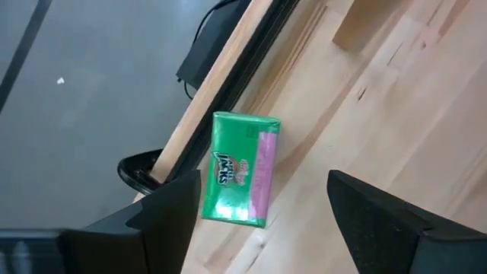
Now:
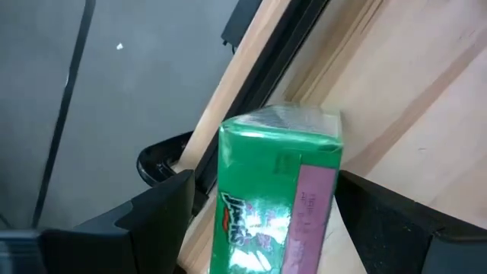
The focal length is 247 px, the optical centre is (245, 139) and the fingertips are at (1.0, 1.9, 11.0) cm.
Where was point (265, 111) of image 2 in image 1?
[233, 112]
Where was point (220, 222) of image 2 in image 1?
[212, 171]
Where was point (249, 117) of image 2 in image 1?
[228, 112]
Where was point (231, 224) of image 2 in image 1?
[220, 171]
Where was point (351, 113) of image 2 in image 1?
[284, 125]
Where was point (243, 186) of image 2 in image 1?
[228, 146]
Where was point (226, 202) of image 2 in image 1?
[217, 158]
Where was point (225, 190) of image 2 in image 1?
[217, 150]
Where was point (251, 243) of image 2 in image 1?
[231, 182]
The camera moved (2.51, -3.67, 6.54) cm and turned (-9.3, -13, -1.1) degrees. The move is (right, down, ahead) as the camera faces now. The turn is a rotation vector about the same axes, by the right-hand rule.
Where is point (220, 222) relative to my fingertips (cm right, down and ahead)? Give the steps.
In image 1: (212, 171)
Lens distortion: small
Without the rotation = (212, 171) rotated by (9.3, 13, 1.1) degrees = (268, 130)
Disparity in y = 130 - 222 = -92 px
Pixels from centre = 130 - 139 = -9 px
Depth = (focal length * move down - pixels from centre * move ahead) / disparity = (247 * (-3.67) - (-9) * 6.54) / (-92) = (-906.49 - (-58.86)) / (-92) = -847.63 / (-92) = 9.2 cm
Right of the camera = (x - centre x) * depth / focal length = (220 - 245) * 9.2 / 247 = -0.9 cm
Down from the camera = (y - centre y) * depth / focal length = (222 - 139) * 9.2 / 247 = 3.1 cm
From the fingertips = (right, down, depth) - fingertips = (-0.9, 3.1, 9.2) - (1.0, 1.9, 11.0) = (-1.9, 1.2, -1.8) cm
Would closing now pinch that exact spot? yes
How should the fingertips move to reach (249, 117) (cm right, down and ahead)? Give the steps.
In image 1: (228, 112)
Lens distortion: small
Without the rotation = (228, 112) rotated by (9.3, 13, 1.1) degrees = (286, 70)
Disparity in y = 70 - 117 = -47 px
Pixels from centre = 70 - 139 = -69 px
Depth = (focal length * move down - pixels from centre * move ahead) / disparity = (247 * (-3.67) - (-69) * 6.54) / (-47) = (-906.49 - (-451.26)) / (-47) = -455.23 / (-47) = 9.7 cm
Right of the camera = (x - centre x) * depth / focal length = (249 - 245) * 9.7 / 247 = 0.2 cm
Down from the camera = (y - centre y) * depth / focal length = (117 - 139) * 9.7 / 247 = -0.9 cm
From the fingertips = (right, down, depth) - fingertips = (0.2, -0.9, 9.7) - (1.0, 1.9, 11.0) = (-0.8, -2.8, -1.3) cm
Would closing now pinch that exact spot? no
